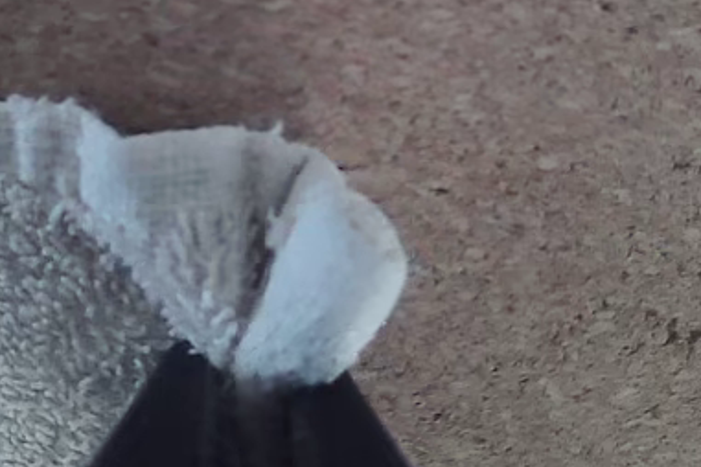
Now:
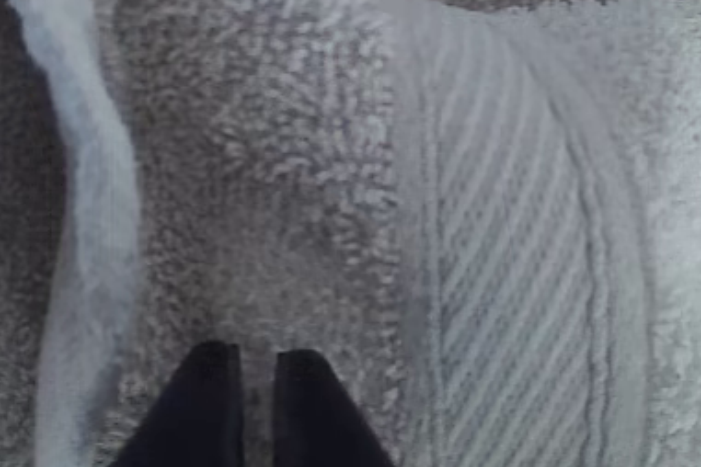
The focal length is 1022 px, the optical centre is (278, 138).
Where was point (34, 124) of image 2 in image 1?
out of view
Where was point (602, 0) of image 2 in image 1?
out of view
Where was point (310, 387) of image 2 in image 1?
on the gripper
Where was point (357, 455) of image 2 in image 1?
on the gripper
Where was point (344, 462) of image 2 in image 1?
on the gripper
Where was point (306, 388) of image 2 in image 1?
on the gripper
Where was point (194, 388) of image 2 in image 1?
on the gripper
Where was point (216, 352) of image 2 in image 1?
on the gripper
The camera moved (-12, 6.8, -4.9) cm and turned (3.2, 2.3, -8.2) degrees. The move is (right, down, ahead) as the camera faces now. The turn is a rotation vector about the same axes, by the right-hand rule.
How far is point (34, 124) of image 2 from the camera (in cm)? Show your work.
Same point in image 1: out of view, so can't triangulate
Depth ≈ 12.2 cm
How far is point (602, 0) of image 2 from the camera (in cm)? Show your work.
Same point in image 1: out of view, so can't triangulate
Depth ≈ 12.9 cm
